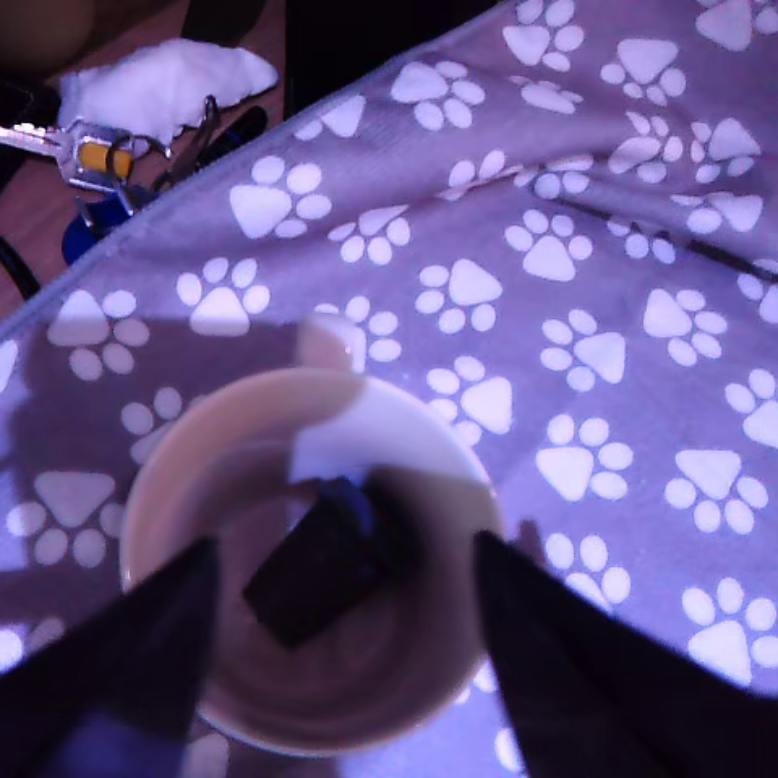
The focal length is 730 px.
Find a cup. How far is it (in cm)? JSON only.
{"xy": [235, 469], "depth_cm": 19.8}
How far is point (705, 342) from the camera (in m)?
0.272
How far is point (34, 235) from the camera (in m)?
0.275
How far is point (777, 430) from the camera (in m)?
0.260
